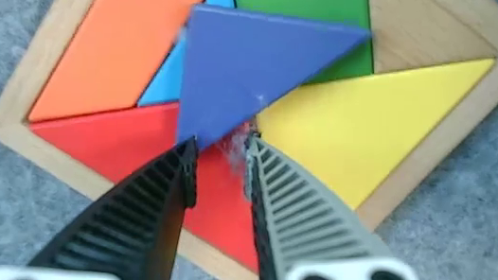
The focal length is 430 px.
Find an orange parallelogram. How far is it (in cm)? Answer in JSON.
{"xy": [123, 55], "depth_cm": 12.4}
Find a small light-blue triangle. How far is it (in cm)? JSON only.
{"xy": [168, 77], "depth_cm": 12.5}
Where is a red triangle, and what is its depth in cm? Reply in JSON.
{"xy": [138, 150], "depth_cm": 13.2}
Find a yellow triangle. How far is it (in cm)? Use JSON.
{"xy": [364, 122], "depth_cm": 12.5}
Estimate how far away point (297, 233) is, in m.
0.087
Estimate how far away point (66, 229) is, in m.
0.091
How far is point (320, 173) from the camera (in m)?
0.131
